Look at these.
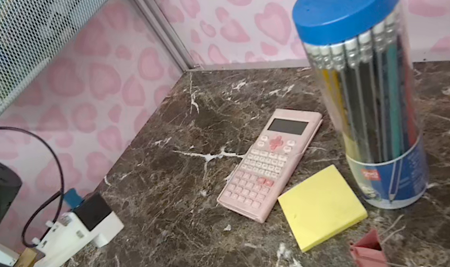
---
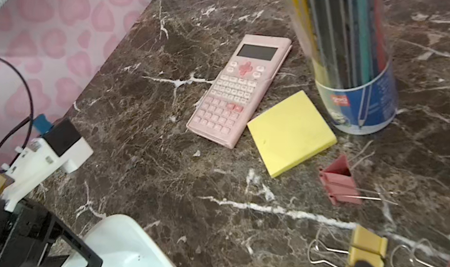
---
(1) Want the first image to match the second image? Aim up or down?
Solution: Down.
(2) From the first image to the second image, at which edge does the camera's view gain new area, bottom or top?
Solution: Bottom.
